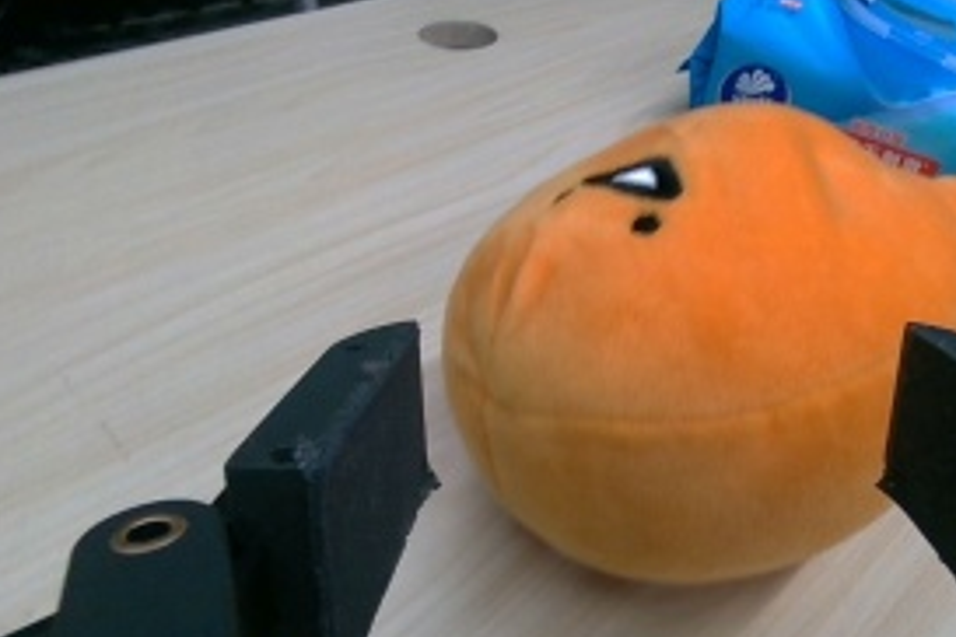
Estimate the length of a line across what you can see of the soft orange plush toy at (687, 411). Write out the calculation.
Real size: about 11.0 cm
Edges: (629, 576), (793, 111)
Apparent size = sqrt((793 - 629)^2 + (576 - 111)^2) = 493 px
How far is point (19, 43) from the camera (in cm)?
180.2
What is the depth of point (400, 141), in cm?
37.1
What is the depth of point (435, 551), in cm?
20.6
